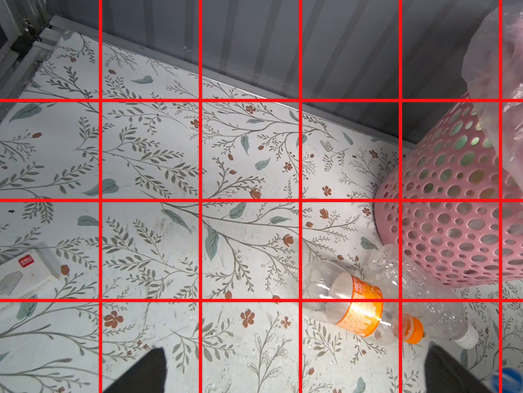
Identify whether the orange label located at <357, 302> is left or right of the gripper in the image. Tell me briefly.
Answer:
I'd say right.
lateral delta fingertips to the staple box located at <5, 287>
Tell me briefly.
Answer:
My estimate is 236 millimetres to the left.
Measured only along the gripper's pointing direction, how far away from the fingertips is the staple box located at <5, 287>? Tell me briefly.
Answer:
That'd be 109 millimetres.
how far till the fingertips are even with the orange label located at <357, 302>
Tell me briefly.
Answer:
150 millimetres along the approach axis.
